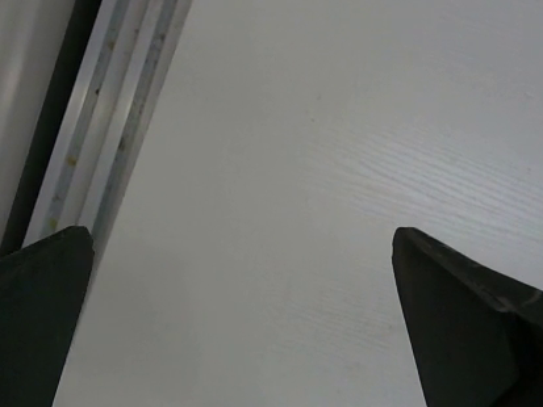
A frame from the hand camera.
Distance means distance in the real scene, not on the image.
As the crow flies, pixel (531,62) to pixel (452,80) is 6.3 cm.
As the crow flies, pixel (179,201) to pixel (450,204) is 18.7 cm.
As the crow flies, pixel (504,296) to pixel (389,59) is 29.2 cm.
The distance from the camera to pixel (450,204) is 36.0 cm.
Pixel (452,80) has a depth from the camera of 36.1 cm.
